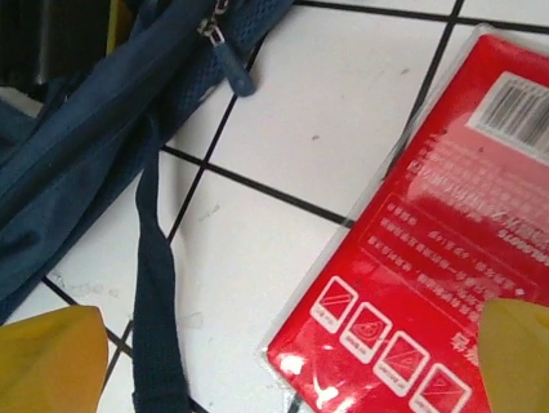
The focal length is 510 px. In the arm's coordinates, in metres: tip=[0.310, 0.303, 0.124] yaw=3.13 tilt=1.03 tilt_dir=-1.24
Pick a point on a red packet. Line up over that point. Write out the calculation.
Red packet: pixel (485, 253)
Spot straight below the gripper: (439, 362)
Error right in the picture ~ 0.022 m
Error up in the picture ~ 0.033 m
Picture right, in the arm's axes = (cos(yaw), sin(yaw)) = (cos(3.13), sin(3.13)) = (-1.000, 0.012)
Picture up, in the arm's axes = (-sin(yaw), cos(yaw)) = (-0.012, -1.000)
Move = error right * picture right + error up * picture up = 0.022 * (-1.000, 0.012) + 0.033 * (-0.012, -1.000) = (-0.022, -0.033) m
Target = tip + move = (0.310, 0.303) + (-0.022, -0.033) = (0.288, 0.270) m
Distance to move = sqrt((-0.022)**2 + (-0.033)**2) = 0.040 m
Lined up already (within 0.02 m)? 0.040 >= 0.02, so no
